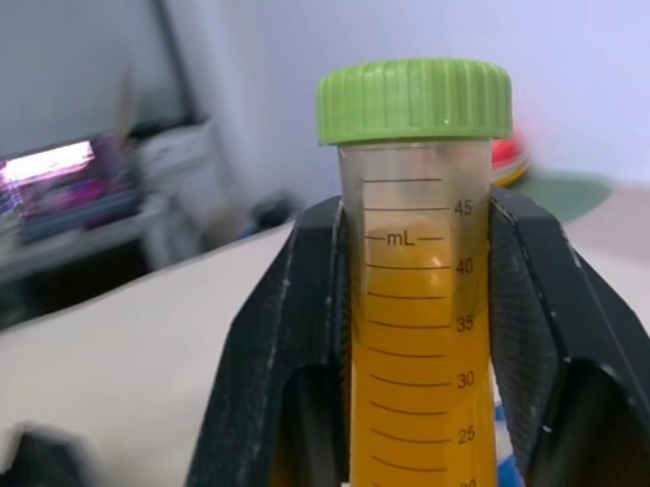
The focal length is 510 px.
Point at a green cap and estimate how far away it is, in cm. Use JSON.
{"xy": [414, 98], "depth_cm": 7.4}
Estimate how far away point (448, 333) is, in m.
0.084
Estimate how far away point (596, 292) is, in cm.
6.7
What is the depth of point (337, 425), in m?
0.063
